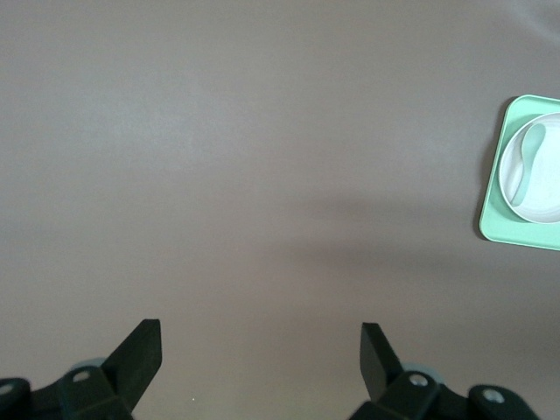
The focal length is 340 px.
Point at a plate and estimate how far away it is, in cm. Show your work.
Position in the image: (539, 207)
Edge pixels: (529, 122), (529, 220)
Size in pixels = 220 - 122 = 98 px
Physical size: about 18.1 cm
Depth = focal length * physical size / size in pixels = 340 * 18.1 / 98 = 62.8 cm
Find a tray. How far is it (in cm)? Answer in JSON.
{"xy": [502, 225], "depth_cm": 63.4}
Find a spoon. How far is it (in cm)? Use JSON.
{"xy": [535, 135], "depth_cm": 61.0}
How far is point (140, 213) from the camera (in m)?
0.60
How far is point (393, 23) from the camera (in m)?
0.58
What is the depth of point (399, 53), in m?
0.58
